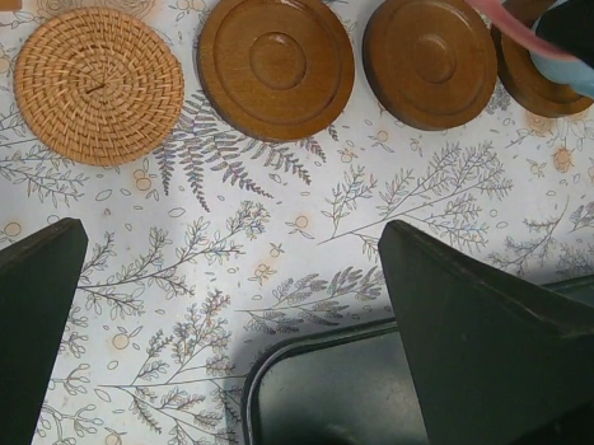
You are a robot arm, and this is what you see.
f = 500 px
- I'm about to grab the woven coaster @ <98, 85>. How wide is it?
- 0.099 m
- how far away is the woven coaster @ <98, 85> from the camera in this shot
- 0.299 m
